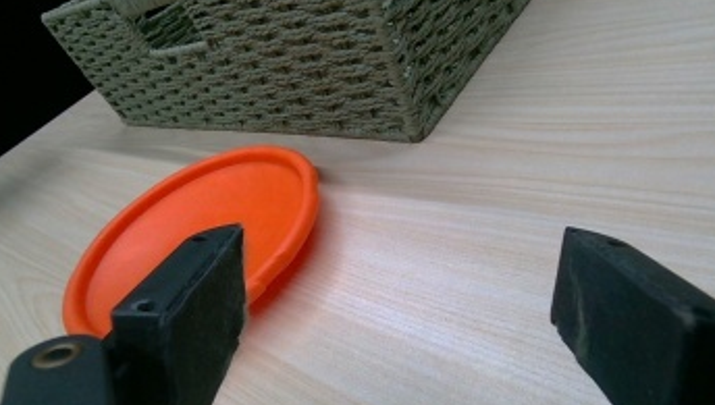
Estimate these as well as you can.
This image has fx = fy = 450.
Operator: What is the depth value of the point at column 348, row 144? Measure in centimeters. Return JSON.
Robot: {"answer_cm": 29.0}
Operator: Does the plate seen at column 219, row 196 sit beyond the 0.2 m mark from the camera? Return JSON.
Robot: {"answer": true}
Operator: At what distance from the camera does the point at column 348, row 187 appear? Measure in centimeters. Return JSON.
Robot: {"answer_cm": 25.5}
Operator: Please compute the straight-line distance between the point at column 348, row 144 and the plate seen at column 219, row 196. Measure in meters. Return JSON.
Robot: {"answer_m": 0.088}
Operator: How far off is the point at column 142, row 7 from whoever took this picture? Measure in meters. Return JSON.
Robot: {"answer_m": 0.320}
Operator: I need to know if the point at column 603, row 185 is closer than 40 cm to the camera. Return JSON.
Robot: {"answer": true}
